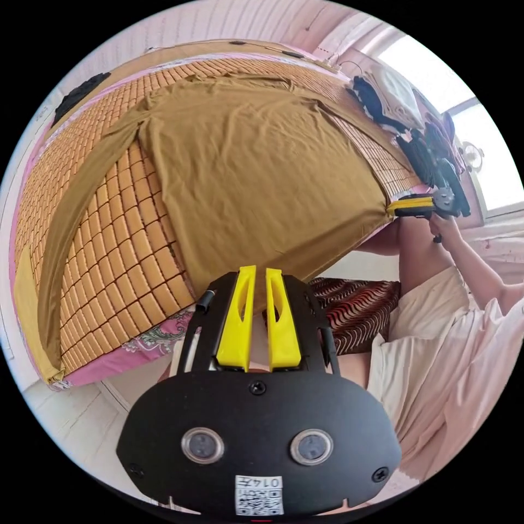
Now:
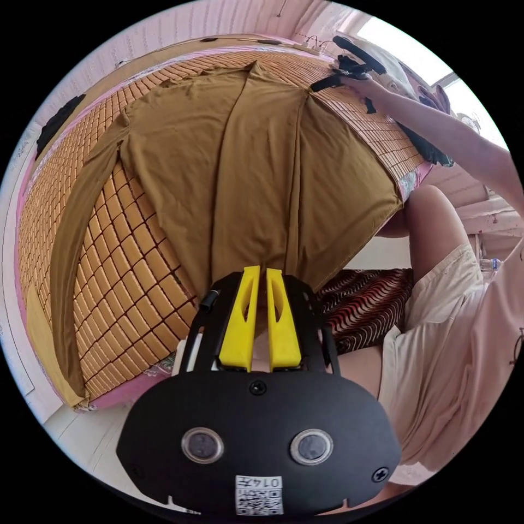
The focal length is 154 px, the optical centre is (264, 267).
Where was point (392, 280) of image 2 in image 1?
[379, 291]
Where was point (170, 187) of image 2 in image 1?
[179, 170]
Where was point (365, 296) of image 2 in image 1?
[352, 303]
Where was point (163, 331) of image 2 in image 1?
[149, 302]
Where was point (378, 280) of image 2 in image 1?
[365, 289]
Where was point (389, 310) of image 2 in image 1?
[375, 317]
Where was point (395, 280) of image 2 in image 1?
[382, 290]
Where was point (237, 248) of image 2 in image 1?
[232, 231]
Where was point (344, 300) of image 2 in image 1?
[330, 305]
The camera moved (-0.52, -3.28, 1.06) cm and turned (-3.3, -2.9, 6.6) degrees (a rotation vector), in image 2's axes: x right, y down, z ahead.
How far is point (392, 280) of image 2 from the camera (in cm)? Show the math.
Same point in image 1: (379, 291)
Lens distortion: too large to triangulate
Depth ≈ 35.4 cm
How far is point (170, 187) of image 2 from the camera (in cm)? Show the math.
Same point in image 1: (179, 170)
Lens distortion: too large to triangulate
Depth ≈ 18.1 cm
